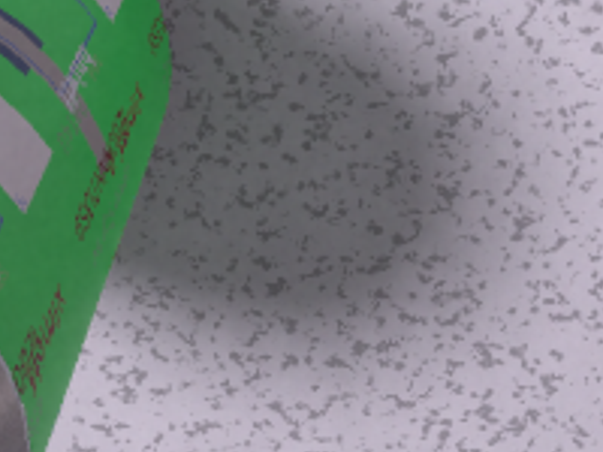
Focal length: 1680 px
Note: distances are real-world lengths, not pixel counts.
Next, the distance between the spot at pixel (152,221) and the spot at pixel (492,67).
Approximately 0.070 m
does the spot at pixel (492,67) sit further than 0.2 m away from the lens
Yes
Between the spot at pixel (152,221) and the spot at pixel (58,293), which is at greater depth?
The spot at pixel (152,221)
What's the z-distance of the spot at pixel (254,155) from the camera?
Approximately 0.306 m
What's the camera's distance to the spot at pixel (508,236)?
Approximately 0.311 m
